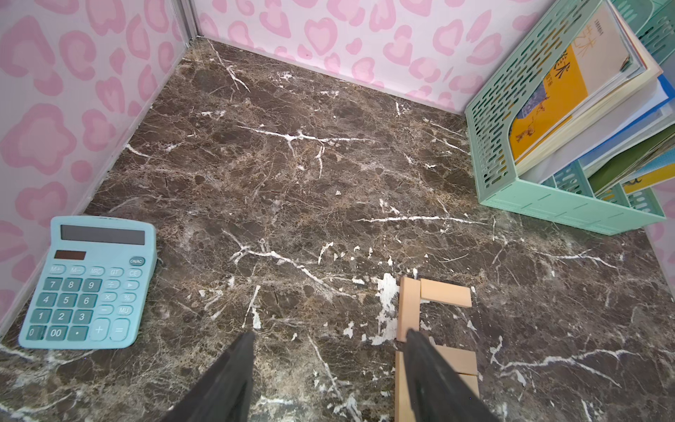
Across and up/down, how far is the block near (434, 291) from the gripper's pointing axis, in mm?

right 170 mm, down 193 mm

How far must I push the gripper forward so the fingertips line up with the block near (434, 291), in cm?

22.3 cm

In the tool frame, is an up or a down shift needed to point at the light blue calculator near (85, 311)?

down

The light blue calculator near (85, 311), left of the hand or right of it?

left

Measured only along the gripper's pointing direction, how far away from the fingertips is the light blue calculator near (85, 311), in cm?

13.5 cm

